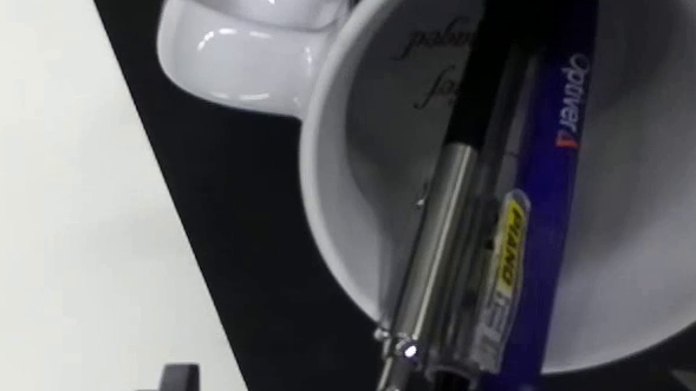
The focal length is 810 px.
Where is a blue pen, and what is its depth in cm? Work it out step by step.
Position in the image: (535, 206)
Endpoints: (502, 206), (569, 213)
Size in pixels = sqrt((569 - 502)^2 + (213 - 206)^2) = 67 px
Real size: about 1.4 cm
Depth = focal length * real size / size in pixels = 810 * 1.4 / 67 = 16.9 cm
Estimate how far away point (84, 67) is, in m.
0.250
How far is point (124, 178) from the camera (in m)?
0.265
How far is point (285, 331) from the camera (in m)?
0.283
